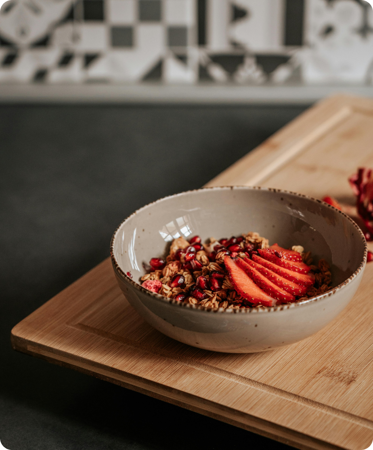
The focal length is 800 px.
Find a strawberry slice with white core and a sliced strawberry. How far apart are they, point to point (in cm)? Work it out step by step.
Strawberry slice with white core: pixel (286, 272), depth ≈ 48.3 cm
Sliced strawberry: pixel (279, 279), depth ≈ 47.4 cm
Offset in the image plane ≈ 0.7 cm
Depth offset = 48.3 - 47.4 = 0.9 cm
Distance = sqrt(offset in the image plane^2 + depth offset^2) = sqrt(0.7^2 + 0.9^2) = 1.1 cm
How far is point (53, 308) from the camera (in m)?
0.519
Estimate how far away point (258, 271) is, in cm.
47.8
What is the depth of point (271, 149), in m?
0.724
